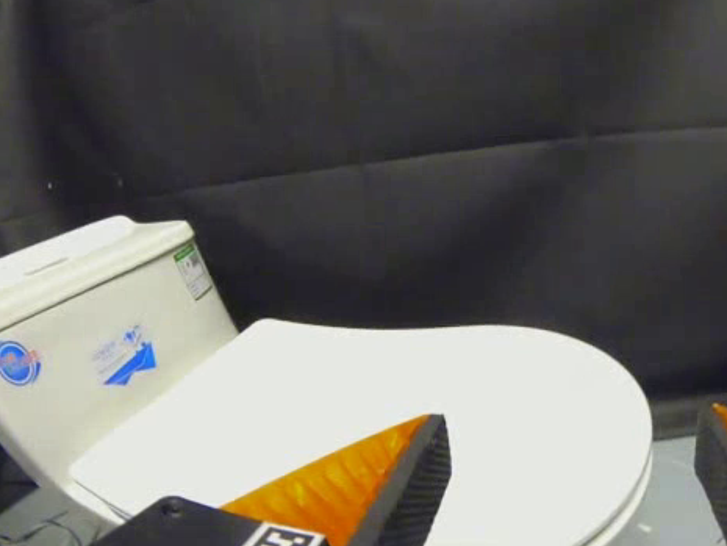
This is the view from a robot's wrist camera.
the spot at (x=294, y=30) depth from viewpoint (cm) ... 71
range the spot at (x=502, y=174) to the spot at (x=588, y=88) (cm) ... 19
camera-nearest of the spot at (x=163, y=93) and the spot at (x=352, y=14) ... spot at (x=352, y=14)
